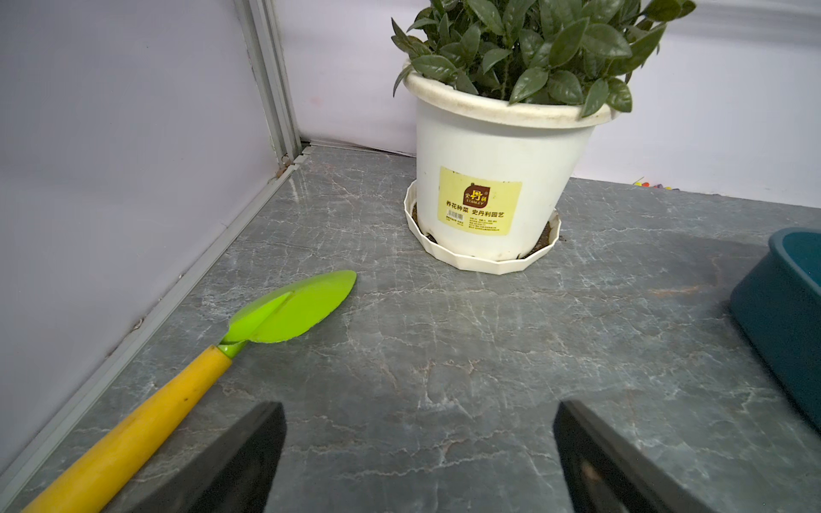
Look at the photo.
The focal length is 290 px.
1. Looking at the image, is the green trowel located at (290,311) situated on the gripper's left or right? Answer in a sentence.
The green trowel located at (290,311) is positioned to the gripper's left.
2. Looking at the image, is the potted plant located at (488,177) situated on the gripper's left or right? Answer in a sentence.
The potted plant located at (488,177) is positioned to the gripper's right.
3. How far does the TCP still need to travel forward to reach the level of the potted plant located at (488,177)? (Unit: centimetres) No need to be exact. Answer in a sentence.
The forward offset of the potted plant located at (488,177) from the gripper's fingertips along the gripper's pointing direction is 15 centimetres.
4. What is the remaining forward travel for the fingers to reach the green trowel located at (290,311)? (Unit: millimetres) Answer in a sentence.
Along the tool axis, the green trowel located at (290,311) sits beyond the tool tip by 108 millimetres.
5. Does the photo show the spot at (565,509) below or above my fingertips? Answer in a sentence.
In the photo, the spot at (565,509) is below the fingertips.
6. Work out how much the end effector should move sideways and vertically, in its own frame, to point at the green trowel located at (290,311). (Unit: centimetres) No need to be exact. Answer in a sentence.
The in-plane displacement from the gripper axis to the green trowel located at (290,311) amounts to 9 centimetres to the left and 4 centimetres down.
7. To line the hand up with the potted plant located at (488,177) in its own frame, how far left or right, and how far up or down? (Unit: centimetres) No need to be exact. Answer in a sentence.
The alignment correction needed for the potted plant located at (488,177) in the tool frame is 5 centimetres to the right and 4 centimetres up.
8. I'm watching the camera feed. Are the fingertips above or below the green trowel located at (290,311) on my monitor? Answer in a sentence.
The fingertips appear below the green trowel located at (290,311) in the camera image.
